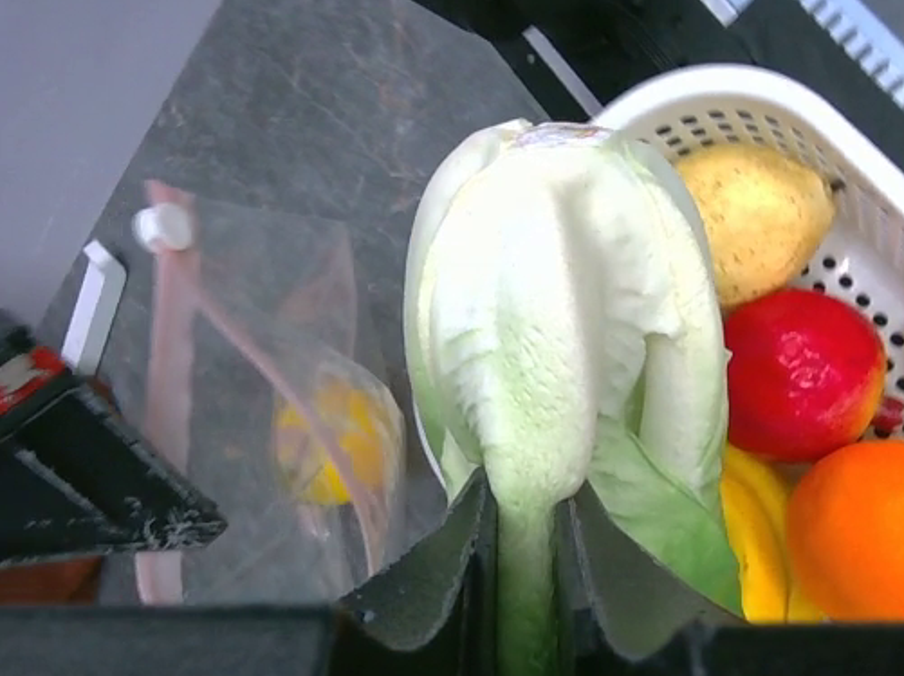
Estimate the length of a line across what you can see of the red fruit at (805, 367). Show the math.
True span ~ 7.2 cm
Endpoints: (801, 290), (810, 463)
Span in pixels = sqrt((810 - 801)**2 + (463 - 290)**2) = 173 px
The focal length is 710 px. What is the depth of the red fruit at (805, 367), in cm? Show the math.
Distance = focal length * true span / span in pixels = 710 * 7.2 / 173 = 29.5 cm
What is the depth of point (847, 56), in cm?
32.8
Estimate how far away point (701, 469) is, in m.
0.17
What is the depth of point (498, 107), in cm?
42.6
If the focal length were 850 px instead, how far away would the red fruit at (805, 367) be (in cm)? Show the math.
Distance = focal length * true span / span in pixels = 850 * 7.2 / 173 = 35.4 cm
